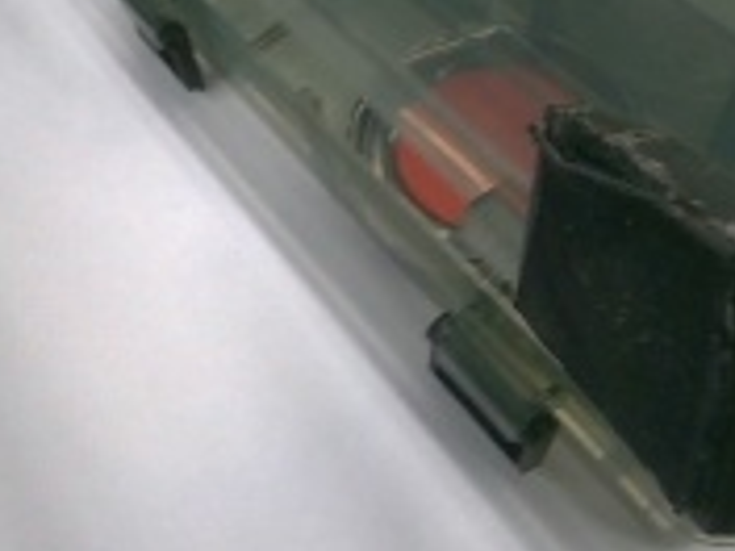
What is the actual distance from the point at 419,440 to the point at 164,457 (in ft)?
0.171

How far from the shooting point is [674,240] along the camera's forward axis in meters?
0.085

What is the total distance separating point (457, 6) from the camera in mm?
227

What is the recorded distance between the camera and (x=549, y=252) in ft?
0.337

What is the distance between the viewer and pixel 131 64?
0.232 m

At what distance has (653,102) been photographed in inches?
8.34

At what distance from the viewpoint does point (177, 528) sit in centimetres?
18.4

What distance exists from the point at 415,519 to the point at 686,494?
0.100 metres

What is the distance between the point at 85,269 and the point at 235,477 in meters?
0.062

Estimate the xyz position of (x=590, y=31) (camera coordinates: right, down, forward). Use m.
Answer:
(0.050, -0.057, 0.221)

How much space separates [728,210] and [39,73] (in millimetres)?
199

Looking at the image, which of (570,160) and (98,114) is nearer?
(570,160)

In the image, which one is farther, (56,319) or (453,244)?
(56,319)

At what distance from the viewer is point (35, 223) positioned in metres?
0.216

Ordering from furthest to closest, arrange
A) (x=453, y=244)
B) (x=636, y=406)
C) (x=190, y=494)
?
(x=190, y=494) → (x=453, y=244) → (x=636, y=406)

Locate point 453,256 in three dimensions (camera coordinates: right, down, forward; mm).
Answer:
(14, -4, 165)

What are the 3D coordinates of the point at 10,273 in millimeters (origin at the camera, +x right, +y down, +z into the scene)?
(-87, 0, 211)

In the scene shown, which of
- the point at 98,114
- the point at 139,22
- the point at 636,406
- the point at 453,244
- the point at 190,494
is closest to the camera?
the point at 636,406

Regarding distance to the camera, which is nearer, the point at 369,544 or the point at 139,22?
the point at 369,544

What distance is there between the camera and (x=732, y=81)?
0.696ft

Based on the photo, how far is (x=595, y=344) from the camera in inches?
3.85

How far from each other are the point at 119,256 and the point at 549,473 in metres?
0.103

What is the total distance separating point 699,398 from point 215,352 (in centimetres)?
12.9
